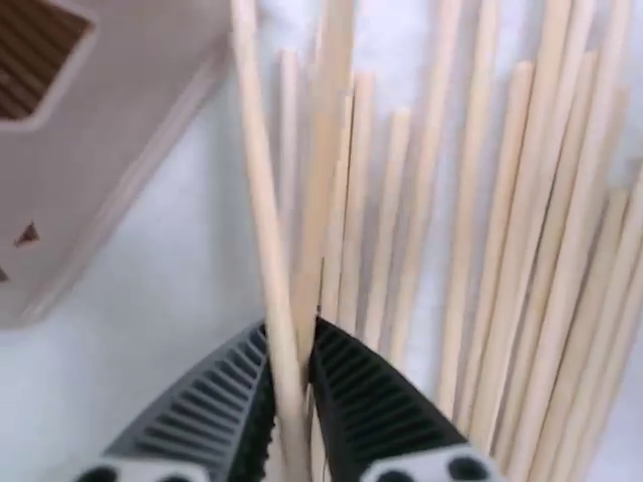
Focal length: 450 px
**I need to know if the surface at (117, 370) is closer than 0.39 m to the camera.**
Yes

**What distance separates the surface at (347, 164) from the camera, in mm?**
134 mm

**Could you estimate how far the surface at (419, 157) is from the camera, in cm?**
13.5 cm

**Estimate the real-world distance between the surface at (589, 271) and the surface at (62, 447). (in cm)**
19.9 cm

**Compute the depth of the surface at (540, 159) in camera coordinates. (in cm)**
13.1 cm

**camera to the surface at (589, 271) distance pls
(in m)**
0.137 m

